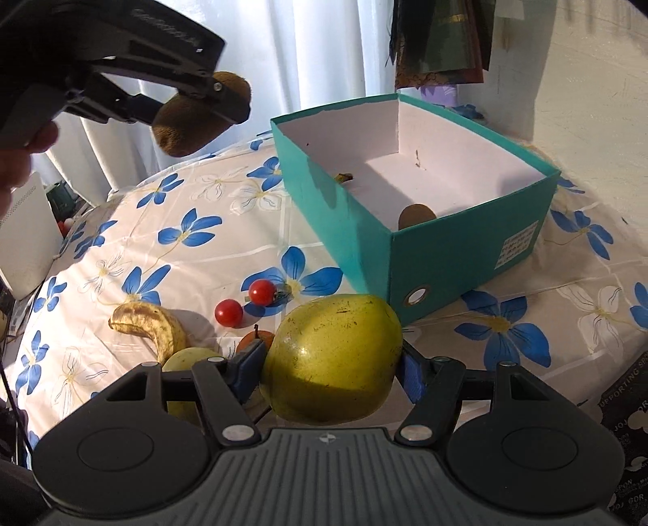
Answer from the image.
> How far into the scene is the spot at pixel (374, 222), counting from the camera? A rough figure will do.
~19 cm
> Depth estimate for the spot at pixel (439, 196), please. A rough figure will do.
~38 cm
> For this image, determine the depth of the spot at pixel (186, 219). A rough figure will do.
~42 cm
